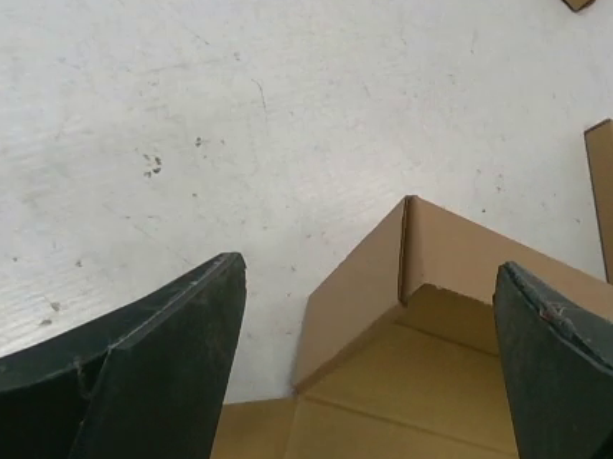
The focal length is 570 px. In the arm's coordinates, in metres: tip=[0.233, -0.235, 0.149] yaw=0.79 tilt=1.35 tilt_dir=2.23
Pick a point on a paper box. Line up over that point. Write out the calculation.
Paper box: pixel (391, 449)
Going straight down, the gripper lands at: (230, 349)
Offset right in the picture ≈ 0.085 m
Offset up in the picture ≈ -0.040 m
Picture right, in the arm's axes = (cos(yaw), sin(yaw)) = (cos(0.79), sin(0.79)) = (0.704, 0.710)
Picture up, in the arm's axes = (-sin(yaw), cos(yaw)) = (-0.710, 0.704)
Move = offset right × picture right + offset up × picture up = 0.085 × (0.704, 0.710) + (-0.040) × (-0.710, 0.704) = (0.088, 0.032) m
Goal = tip + move = (0.233, -0.235) + (0.088, 0.032) = (0.321, -0.203) m
Length of the move = √(0.088² + 0.032²) = 0.094 m
Lined up before the move (within 0.02 m)? 0.094 ≥ 0.02, so no
